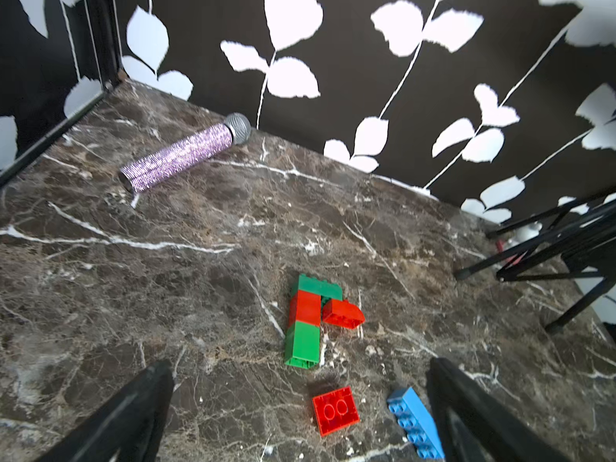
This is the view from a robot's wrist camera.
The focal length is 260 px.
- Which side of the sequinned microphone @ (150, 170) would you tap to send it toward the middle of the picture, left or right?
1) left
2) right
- 1
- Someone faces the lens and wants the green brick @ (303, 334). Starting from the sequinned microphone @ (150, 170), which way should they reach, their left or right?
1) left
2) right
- 1
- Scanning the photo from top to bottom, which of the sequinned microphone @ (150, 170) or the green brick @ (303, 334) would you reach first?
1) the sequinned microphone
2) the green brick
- 1
